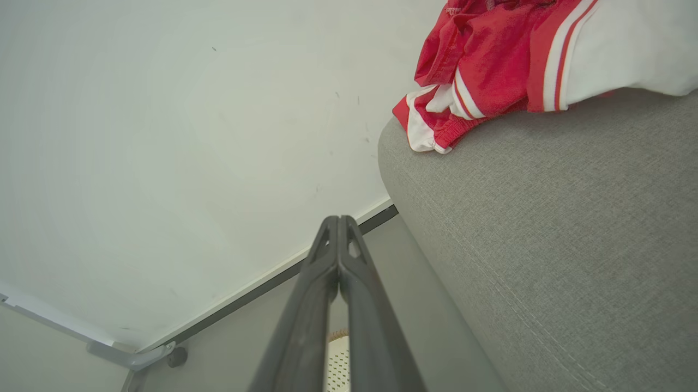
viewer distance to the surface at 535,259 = 189 mm
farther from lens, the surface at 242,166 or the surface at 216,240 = the surface at 216,240
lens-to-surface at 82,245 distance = 689 mm
